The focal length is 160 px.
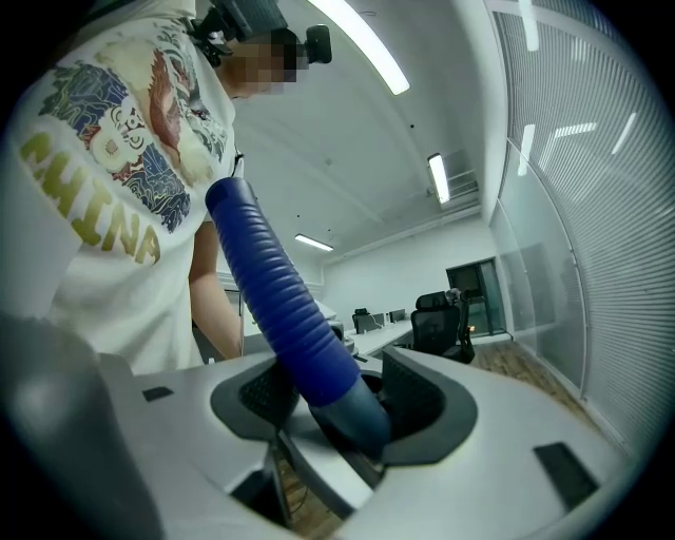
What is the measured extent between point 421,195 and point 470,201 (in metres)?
1.27

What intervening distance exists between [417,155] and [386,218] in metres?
2.10

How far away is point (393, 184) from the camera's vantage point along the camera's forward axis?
10.892 ft

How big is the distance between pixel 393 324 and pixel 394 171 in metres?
3.18

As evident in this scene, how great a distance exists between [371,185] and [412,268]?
2.41 meters

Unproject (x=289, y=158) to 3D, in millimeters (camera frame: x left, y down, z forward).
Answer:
(915, -1968, 2482)

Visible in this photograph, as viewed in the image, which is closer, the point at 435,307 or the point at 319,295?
the point at 435,307

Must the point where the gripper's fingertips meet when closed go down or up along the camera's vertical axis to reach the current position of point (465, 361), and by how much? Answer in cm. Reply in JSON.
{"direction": "down", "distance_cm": 102.8}

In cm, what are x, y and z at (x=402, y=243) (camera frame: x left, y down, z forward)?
(-180.9, -69.3, 438.9)

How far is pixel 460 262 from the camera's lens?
3.37 m

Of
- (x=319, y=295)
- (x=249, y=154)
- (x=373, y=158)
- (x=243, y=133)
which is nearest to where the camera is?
(x=243, y=133)

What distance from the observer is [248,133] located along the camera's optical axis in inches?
73.98

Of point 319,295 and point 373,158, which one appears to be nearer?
point 373,158

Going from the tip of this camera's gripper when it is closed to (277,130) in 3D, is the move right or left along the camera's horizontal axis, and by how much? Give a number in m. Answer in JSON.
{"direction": "left", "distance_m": 0.982}

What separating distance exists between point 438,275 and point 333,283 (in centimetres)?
342.6

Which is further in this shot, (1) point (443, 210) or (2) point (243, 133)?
(1) point (443, 210)

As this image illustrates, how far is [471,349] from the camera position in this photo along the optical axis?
56.14 inches

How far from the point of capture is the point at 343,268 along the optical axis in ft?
18.16

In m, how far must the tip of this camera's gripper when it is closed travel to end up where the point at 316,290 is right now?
5.57

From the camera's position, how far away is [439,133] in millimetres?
2101

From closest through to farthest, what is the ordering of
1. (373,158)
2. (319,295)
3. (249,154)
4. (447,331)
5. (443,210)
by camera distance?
(447,331)
(249,154)
(373,158)
(443,210)
(319,295)

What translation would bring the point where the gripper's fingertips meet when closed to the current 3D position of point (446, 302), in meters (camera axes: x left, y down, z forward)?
(-1.058, 0.294, 1.265)

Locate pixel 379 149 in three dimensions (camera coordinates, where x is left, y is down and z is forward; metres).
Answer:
(-0.728, -2.190, 2.505)

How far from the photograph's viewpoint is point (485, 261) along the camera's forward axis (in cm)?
301.4

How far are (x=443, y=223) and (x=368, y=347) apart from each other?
148.45 inches

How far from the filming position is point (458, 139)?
2.14 m

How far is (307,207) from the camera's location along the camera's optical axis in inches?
149.49
